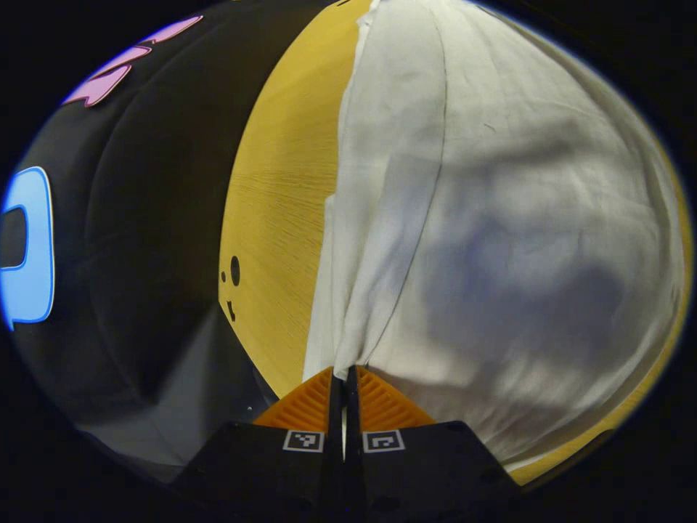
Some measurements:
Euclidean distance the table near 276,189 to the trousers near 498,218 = 247 millimeters
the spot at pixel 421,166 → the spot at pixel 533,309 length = 94 millimeters
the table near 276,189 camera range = 261 millimeters
